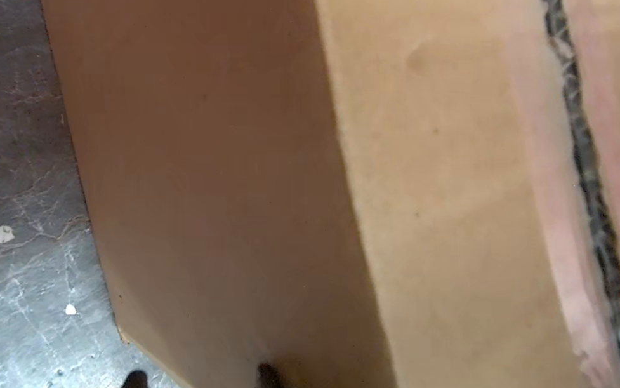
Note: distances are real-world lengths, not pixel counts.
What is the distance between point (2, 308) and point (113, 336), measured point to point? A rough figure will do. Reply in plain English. Somewhere around 5 cm.
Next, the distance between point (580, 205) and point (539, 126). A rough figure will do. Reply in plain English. About 2 cm.
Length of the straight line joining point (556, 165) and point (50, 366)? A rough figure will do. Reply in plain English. I'd say 19 cm.
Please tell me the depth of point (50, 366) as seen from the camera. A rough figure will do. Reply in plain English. Close to 17 cm.
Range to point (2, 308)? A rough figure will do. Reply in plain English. About 16 cm from the camera.
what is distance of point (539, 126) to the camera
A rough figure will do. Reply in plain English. About 10 cm.
